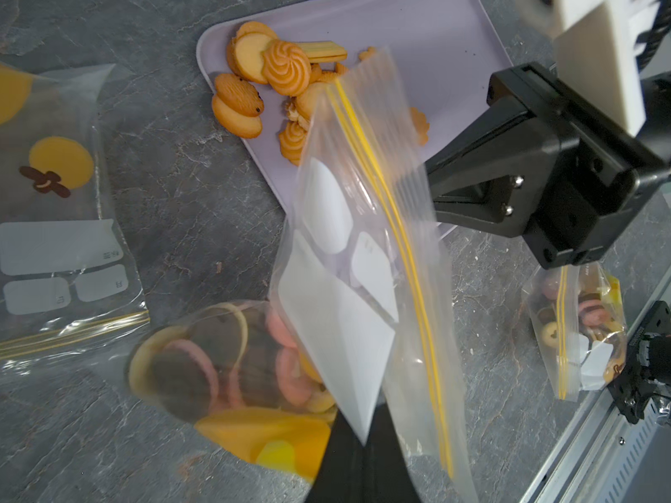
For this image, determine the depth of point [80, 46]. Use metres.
0.238 metres
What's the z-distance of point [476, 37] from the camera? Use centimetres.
36.8 centimetres
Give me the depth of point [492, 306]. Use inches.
12.7 inches
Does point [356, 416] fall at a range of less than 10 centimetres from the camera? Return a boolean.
true
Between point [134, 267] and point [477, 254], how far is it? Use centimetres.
33.4 centimetres
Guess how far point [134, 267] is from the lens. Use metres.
0.220 metres
